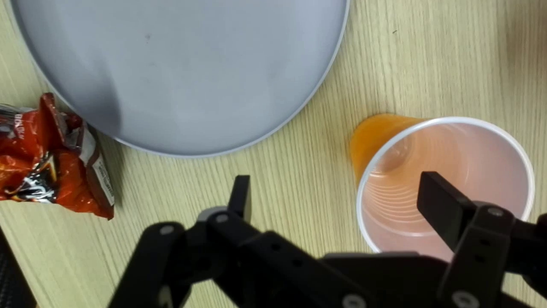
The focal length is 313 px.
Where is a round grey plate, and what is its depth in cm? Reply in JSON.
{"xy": [192, 77], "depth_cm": 26.9}
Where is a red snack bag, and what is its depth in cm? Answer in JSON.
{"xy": [69, 167], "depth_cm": 24.1}
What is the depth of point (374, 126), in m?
0.24
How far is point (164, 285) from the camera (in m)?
0.09
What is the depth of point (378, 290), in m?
0.08
